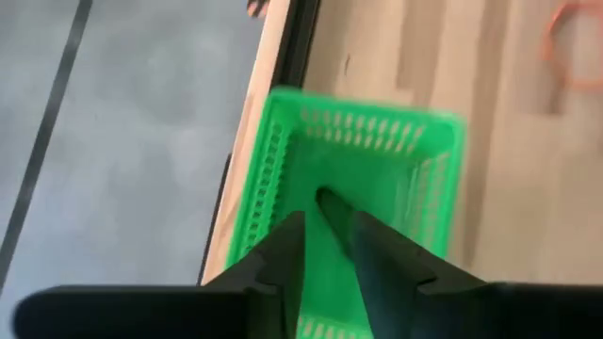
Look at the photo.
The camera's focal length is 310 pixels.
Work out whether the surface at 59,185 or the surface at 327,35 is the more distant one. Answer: surface at 59,185
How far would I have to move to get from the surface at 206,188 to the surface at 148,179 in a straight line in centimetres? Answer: 26
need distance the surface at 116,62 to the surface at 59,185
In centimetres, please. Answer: 58
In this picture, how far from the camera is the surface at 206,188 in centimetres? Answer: 115
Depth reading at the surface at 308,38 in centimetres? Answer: 23
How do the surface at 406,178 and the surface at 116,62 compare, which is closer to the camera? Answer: surface at 406,178
